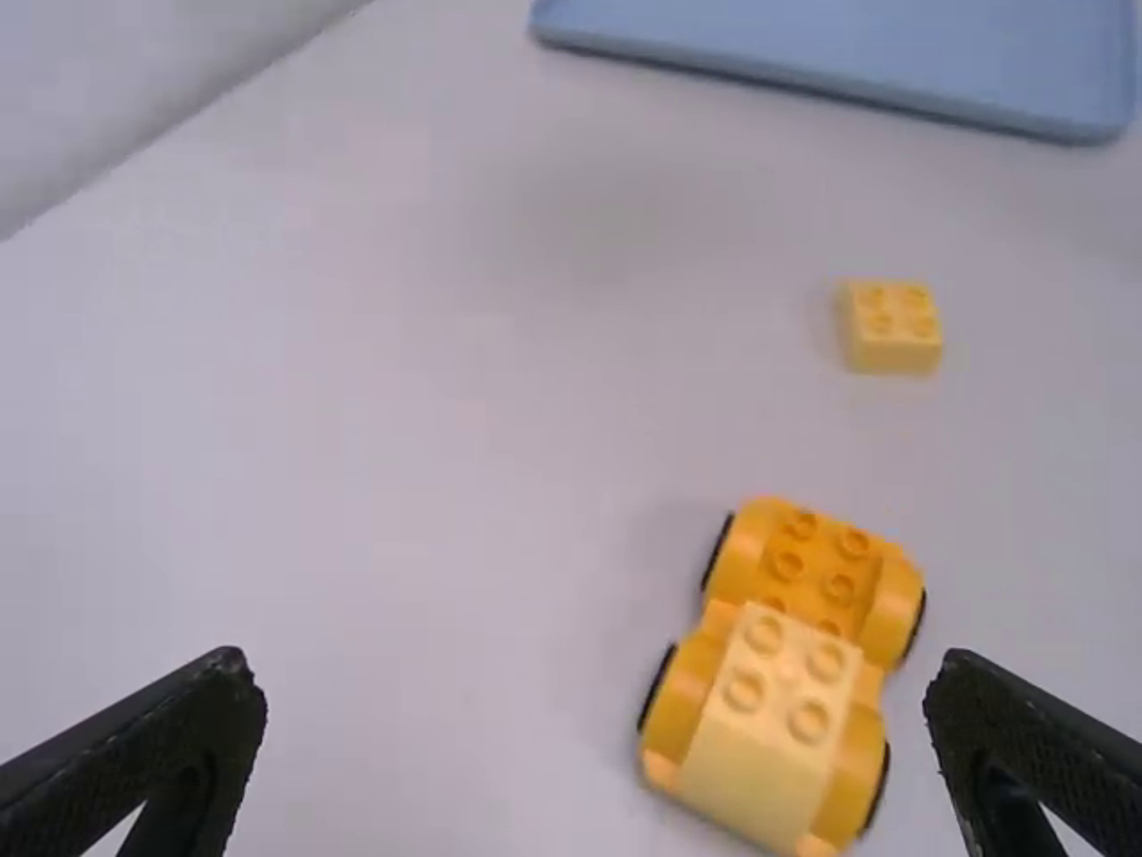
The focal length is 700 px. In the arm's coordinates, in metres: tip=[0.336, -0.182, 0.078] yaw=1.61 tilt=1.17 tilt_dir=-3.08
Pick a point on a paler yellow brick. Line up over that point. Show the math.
Paler yellow brick: pixel (768, 723)
Where the gripper would land: (619, 852)
Offset right in the picture ~ 0.038 m
Offset up in the picture ~ 0.020 m
Picture right, in the arm's axes = (cos(yaw), sin(yaw)) = (cos(1.61), sin(1.61)) = (-0.039, 0.999)
Picture up, in the arm's axes = (-sin(yaw), cos(yaw)) = (-0.999, -0.039)
Move = offset right * picture right + offset up * picture up = 0.038 * (-0.039, 0.999) + 0.020 * (-0.999, -0.039) = (-0.021, 0.037) m
Goal = tip + move = (0.336, -0.182) + (-0.021, 0.037) = (0.315, -0.145) m
Distance to move = sqrt((-0.021)**2 + 0.037**2) = 0.043 m
Lined up before the move (within 0.02 m)? 0.043 >= 0.02, so no
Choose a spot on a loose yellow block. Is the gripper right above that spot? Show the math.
Loose yellow block: pixel (891, 325)
Where the gripper would land: (619, 852)
Offset right in the picture ~ 0.114 m
Offset up in the picture ~ 0.176 m
Picture right, in the arm's axes = (cos(yaw), sin(yaw)) = (cos(1.61), sin(1.61)) = (-0.039, 0.999)
Picture up, in the arm's axes = (-sin(yaw), cos(yaw)) = (-0.999, -0.039)
Move = offset right * picture right + offset up * picture up = 0.114 * (-0.039, 0.999) + 0.176 * (-0.999, -0.039) = (-0.180, 0.107) m
Goal = tip + move = (0.336, -0.182) + (-0.180, 0.107) = (0.156, -0.075) m
Distance to move = sqrt((-0.180)**2 + 0.107**2) = 0.209 m
Lined up (within 0.02 m)? 0.209 >= 0.02, so no
